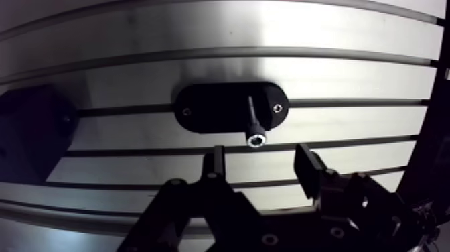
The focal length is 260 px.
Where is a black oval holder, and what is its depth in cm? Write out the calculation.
Pixel: (231, 107)
Edge pixels: (174, 114), (287, 114)
Apparent size = 287 - 174 = 113 px
Physical size ≈ 10.3 cm
Distance from the camera = focal length · physical size / apparent size = 260 · 10.3 / 113 = 23.7 cm
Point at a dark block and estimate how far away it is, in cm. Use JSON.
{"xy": [31, 134], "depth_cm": 18.5}
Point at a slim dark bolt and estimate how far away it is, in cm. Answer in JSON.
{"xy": [254, 127], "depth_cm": 19.4}
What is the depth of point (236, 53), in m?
0.218
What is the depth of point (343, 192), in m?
0.114
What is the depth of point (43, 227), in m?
0.319
